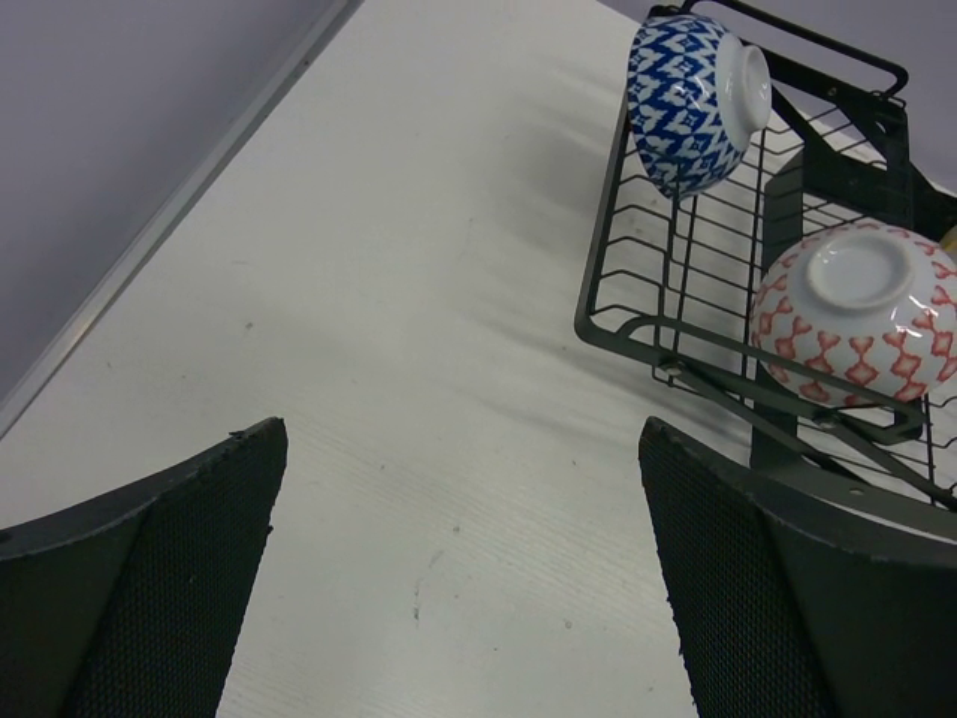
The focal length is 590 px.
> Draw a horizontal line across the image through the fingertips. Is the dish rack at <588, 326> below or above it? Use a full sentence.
In the image, the dish rack at <588, 326> is above the fingertips.
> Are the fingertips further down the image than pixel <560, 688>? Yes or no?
No.
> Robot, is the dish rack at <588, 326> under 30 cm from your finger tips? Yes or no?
yes
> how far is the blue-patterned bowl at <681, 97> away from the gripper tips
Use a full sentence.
The gap between the jaw tips and the blue-patterned bowl at <681, 97> is about 0.278 m.
